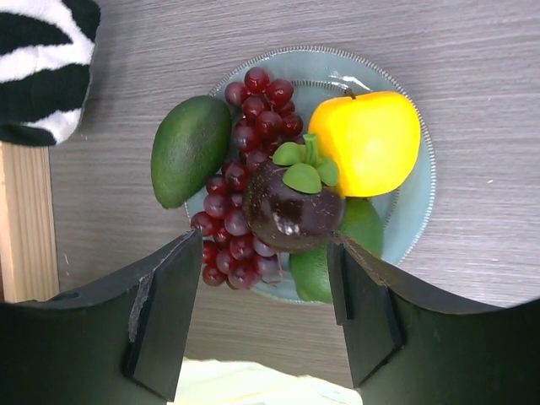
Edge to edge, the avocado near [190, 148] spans 5.5 cm.
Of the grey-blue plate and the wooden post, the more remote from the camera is the wooden post.
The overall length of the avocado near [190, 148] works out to 8.7 cm.
